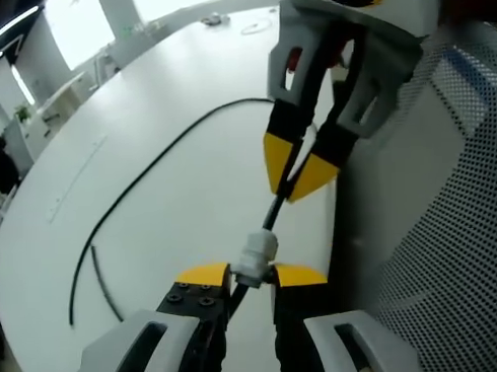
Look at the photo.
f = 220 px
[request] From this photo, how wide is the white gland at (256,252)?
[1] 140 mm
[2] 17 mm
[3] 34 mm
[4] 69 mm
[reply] [2]
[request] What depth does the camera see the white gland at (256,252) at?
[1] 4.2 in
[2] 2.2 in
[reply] [1]
